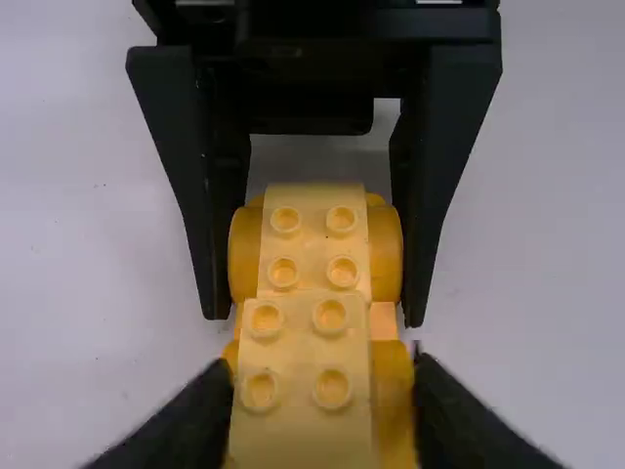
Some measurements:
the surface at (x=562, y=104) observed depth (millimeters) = 189
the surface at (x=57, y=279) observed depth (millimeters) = 150
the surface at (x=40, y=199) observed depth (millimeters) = 166
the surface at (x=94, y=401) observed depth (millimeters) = 130
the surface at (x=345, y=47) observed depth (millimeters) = 101
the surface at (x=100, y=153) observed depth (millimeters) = 177
